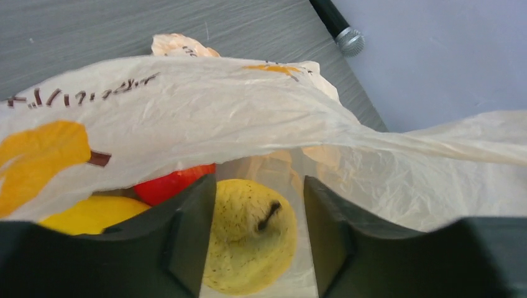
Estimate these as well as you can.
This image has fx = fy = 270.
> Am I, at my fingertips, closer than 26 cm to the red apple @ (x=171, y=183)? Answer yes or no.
yes
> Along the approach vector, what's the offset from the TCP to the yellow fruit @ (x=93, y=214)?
approximately 1.5 cm
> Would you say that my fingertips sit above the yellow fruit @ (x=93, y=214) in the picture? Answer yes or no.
yes
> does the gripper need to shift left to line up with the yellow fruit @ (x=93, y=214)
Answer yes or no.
yes
